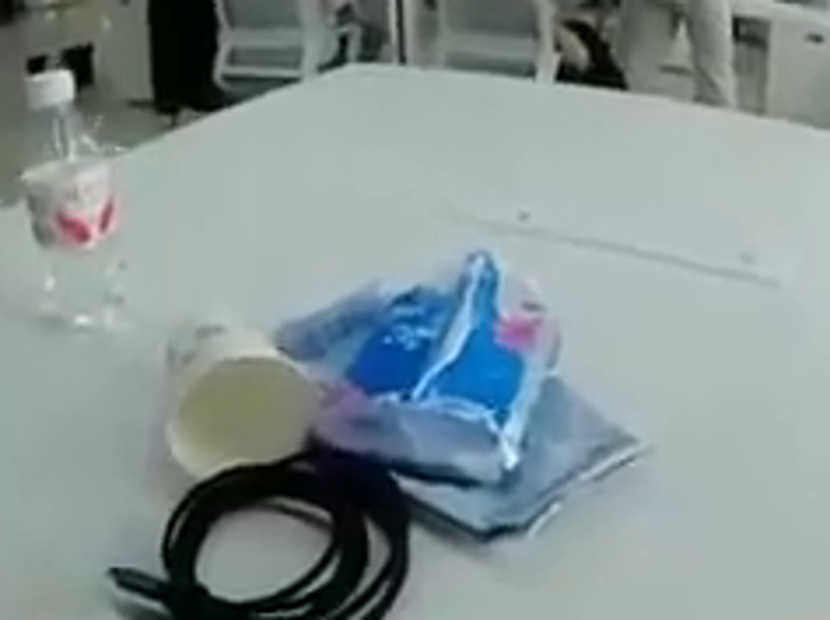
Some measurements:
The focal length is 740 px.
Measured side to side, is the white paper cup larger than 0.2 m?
No
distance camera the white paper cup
0.350 m
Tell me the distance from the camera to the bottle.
0.452 m
